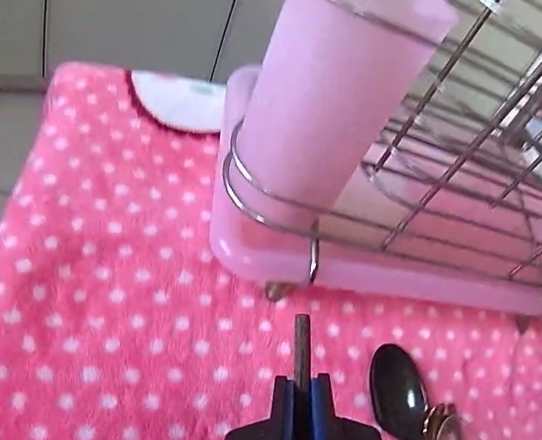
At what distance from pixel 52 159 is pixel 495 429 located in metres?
0.310

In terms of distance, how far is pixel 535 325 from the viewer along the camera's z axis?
0.971 feet

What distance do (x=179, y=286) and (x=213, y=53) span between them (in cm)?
84.7

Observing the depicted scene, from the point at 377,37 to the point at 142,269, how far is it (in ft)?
0.527

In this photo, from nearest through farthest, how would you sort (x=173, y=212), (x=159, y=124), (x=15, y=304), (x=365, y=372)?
(x=15, y=304) → (x=365, y=372) → (x=173, y=212) → (x=159, y=124)

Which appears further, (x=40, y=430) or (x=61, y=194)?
(x=61, y=194)

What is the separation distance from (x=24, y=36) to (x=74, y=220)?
85.9cm

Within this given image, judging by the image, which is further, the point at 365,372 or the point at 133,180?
the point at 133,180

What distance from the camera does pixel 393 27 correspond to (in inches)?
5.29

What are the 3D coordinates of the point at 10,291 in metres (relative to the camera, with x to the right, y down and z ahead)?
(-0.127, 0.031, 0.193)

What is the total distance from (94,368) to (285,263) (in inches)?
4.10

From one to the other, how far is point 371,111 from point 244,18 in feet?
2.759

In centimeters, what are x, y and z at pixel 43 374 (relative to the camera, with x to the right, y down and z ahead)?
(-10.3, 6.5, 17.6)

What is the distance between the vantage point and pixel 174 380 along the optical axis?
7.80 inches

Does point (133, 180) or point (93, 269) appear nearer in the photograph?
point (93, 269)

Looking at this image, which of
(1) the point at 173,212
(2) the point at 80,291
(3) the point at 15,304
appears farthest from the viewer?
(1) the point at 173,212

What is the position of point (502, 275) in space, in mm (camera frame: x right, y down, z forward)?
(144, 32, 257)

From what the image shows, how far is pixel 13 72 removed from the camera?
907mm

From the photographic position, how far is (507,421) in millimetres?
234

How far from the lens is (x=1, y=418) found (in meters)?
0.156

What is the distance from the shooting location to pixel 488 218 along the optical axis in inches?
11.00

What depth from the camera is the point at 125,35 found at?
2.945ft

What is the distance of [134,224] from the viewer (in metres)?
0.242
